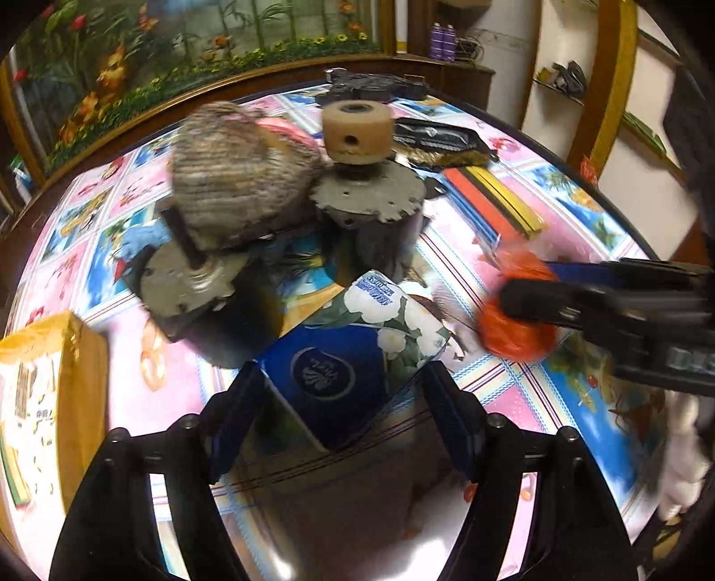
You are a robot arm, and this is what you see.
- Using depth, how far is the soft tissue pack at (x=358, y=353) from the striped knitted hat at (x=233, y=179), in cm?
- 8.1 cm
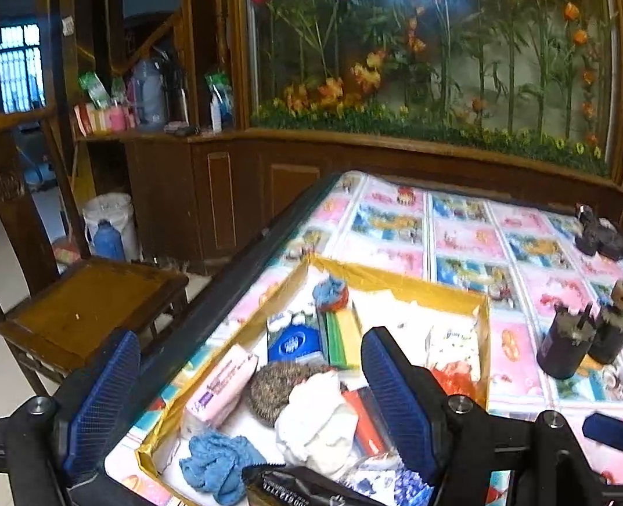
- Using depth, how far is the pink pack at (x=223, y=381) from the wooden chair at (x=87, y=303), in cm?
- 73.2 cm
